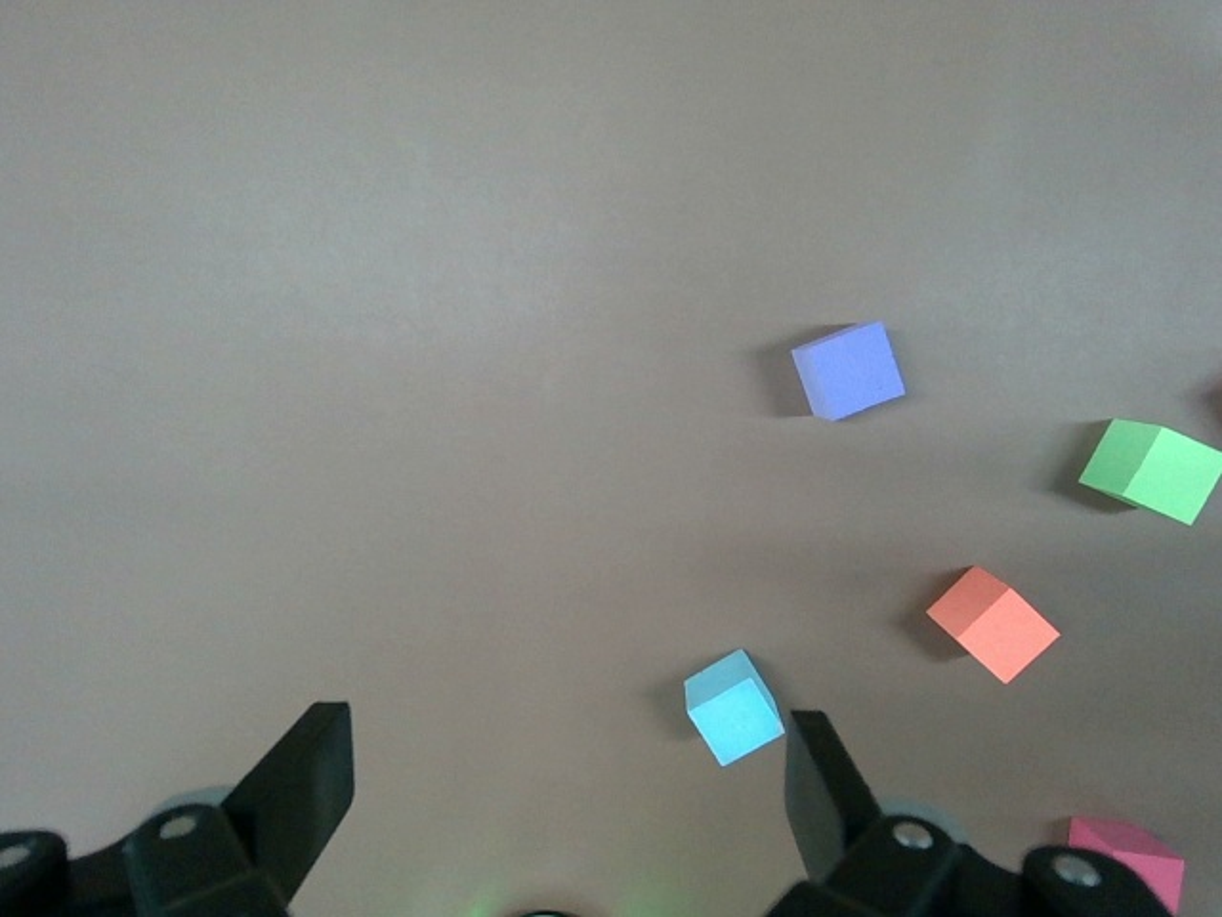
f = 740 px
Suppose the purple block at (x=846, y=367) is moved to where the green block at (x=1148, y=467) now sits. Which way does it go in the image, right or left? Right
If you ran np.flipud on the photo, which side would the orange block at (x=982, y=612) appear on, right or left? Right
Is more or less of the purple block at (x=846, y=367) found on the photo's left half than on its right half? Less
